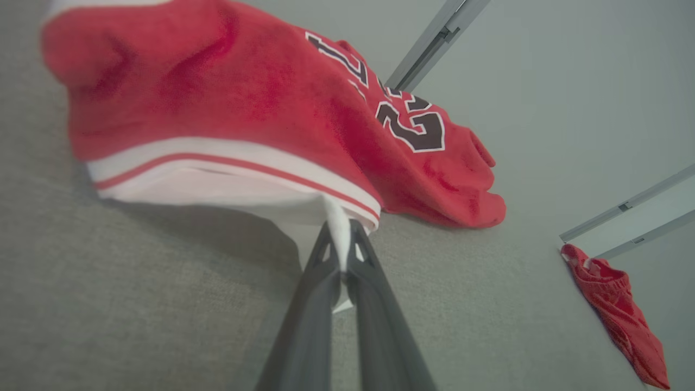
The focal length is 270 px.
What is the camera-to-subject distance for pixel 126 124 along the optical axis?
0.329ft

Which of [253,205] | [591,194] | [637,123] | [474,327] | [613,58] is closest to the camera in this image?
[253,205]

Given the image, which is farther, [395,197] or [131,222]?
[395,197]

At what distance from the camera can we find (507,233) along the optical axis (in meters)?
0.346

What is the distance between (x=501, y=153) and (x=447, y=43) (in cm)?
37.5

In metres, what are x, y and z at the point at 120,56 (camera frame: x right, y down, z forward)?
(-0.072, -0.048, 0.081)

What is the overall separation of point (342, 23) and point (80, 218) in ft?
1.912

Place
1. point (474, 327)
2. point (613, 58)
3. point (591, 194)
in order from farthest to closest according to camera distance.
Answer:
1. point (591, 194)
2. point (613, 58)
3. point (474, 327)

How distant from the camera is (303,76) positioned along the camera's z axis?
0.121 m

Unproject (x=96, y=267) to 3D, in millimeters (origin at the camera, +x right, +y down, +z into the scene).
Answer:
(-93, 22, 96)

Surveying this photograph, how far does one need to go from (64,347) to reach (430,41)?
690mm

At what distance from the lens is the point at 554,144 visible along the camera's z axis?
0.761 meters

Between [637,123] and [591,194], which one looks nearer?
[637,123]

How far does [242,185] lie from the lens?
0.123m

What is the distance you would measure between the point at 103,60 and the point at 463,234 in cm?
28.1

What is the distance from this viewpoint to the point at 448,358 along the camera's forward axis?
0.548 ft

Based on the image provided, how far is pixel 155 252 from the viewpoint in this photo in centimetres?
11.0

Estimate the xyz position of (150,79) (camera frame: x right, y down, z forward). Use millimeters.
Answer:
(-69, -45, 91)

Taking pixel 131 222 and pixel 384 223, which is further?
pixel 384 223

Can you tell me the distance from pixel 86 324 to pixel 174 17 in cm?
10.8

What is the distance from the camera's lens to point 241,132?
12.0 centimetres

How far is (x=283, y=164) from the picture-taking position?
129 mm

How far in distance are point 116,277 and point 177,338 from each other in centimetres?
3.3
